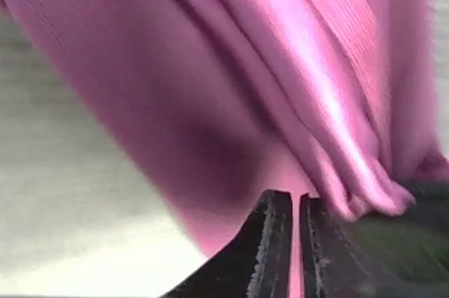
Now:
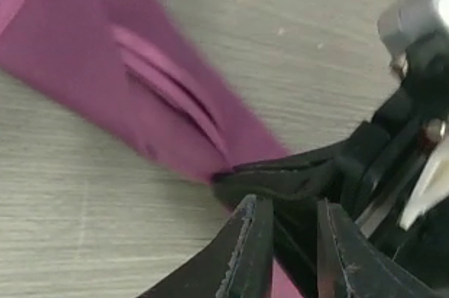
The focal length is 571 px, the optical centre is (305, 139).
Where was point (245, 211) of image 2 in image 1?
on the gripper
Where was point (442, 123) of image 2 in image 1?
out of view
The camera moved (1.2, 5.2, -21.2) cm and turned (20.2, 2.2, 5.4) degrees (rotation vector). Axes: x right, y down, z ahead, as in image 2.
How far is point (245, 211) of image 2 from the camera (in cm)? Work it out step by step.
Same point in image 1: it moves with the camera, so can't triangulate
Depth ≈ 13.1 cm
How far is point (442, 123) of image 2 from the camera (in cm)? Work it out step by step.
Same point in image 1: out of view, so can't triangulate
Depth ≈ 15.7 cm
